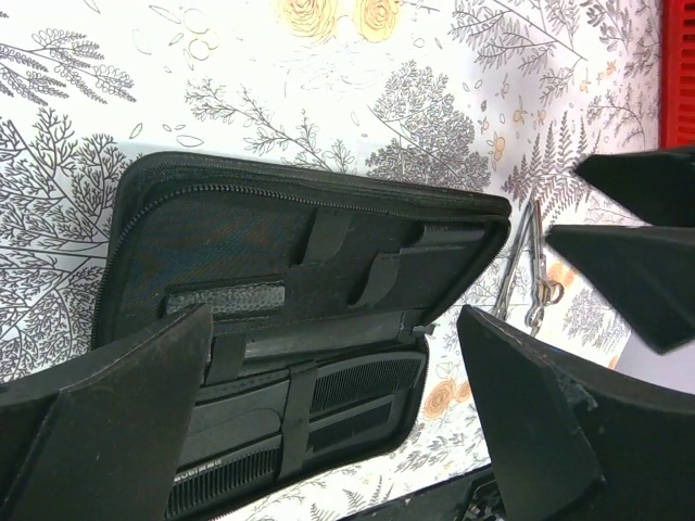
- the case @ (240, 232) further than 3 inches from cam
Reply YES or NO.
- YES
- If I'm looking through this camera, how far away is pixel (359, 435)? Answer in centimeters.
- ~30.5 centimeters
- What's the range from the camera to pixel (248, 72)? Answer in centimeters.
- ~18.1 centimeters
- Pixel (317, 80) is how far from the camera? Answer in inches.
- ~8.0 inches
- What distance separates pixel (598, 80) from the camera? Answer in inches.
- ~13.9 inches
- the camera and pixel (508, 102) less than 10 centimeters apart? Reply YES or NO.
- NO
